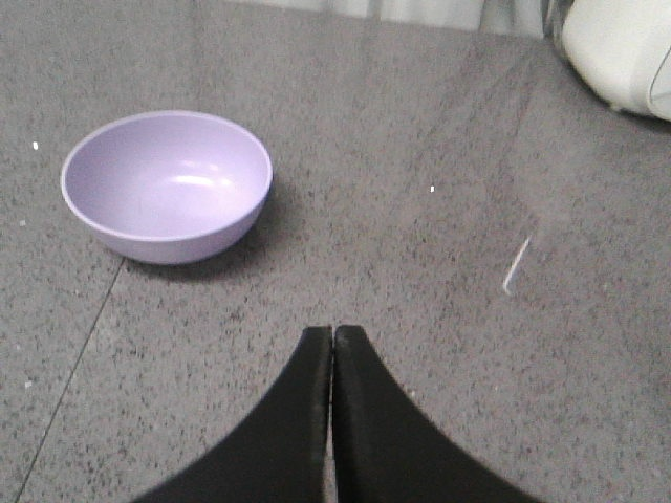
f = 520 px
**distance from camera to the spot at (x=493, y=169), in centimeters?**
48.9 centimeters

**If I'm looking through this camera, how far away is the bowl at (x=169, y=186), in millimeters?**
404 millimeters

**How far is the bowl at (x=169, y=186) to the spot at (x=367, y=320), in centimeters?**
18.5 centimeters

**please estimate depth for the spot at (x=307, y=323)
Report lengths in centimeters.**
34.8 centimeters

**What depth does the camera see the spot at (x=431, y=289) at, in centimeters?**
38.0 centimeters

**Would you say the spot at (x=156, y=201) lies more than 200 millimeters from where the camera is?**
yes

